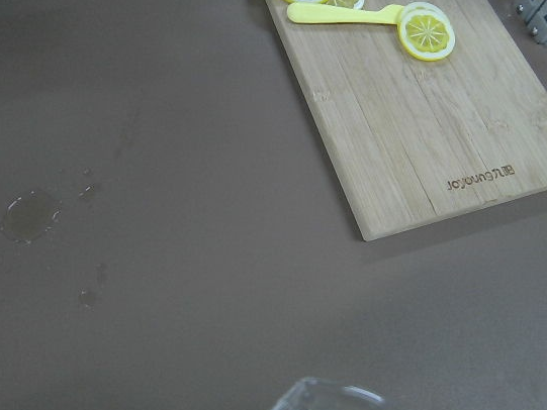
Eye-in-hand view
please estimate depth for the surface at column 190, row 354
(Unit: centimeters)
34.9
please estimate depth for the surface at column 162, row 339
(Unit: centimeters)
35.2
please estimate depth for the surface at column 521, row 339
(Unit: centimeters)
37.3
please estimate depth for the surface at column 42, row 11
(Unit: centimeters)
47.6
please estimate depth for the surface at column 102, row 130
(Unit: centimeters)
42.4
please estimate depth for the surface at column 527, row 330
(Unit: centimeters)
37.6
